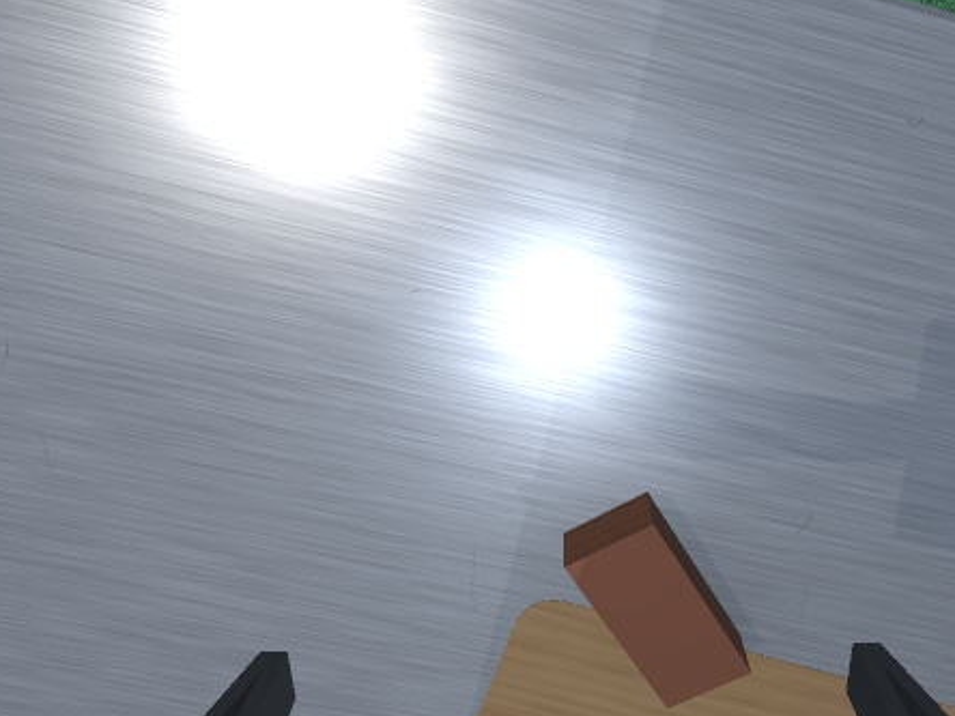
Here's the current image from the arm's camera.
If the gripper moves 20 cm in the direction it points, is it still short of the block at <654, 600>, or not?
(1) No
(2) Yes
1
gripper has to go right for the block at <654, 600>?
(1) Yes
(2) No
1
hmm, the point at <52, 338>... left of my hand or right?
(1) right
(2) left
2
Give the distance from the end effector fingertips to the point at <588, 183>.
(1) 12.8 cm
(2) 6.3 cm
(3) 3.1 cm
1
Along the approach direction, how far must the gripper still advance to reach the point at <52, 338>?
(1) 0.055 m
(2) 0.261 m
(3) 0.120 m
3
